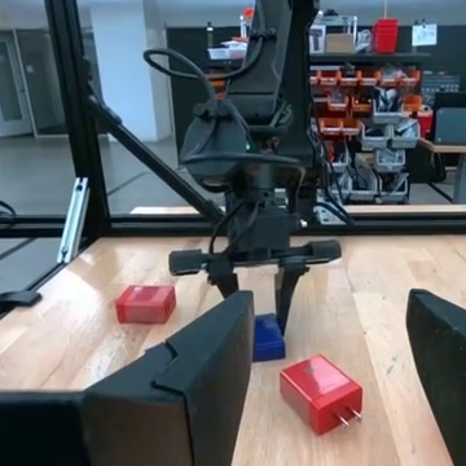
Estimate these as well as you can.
**At what distance from the camera does the dark blue rectangular block at pixel (268, 347) appear?
A: 41.9 centimeters B: 190.2 centimeters C: 89.2 centimeters**
A

**Right or left: which way to slide the gripper toward the dark blue rectangular block at pixel (268, 347)?
A: left B: right**
A

**how far in front of the tool tip is the red charger block at pixel (320, 392), along the approach
A: 17.2 centimeters B: 45.4 centimeters C: 27.9 centimeters**
A

**Homework: given the wrist camera view, must the robot's hand move up or down to point directly at the dark blue rectangular block at pixel (268, 347)?
A: up B: down**
B

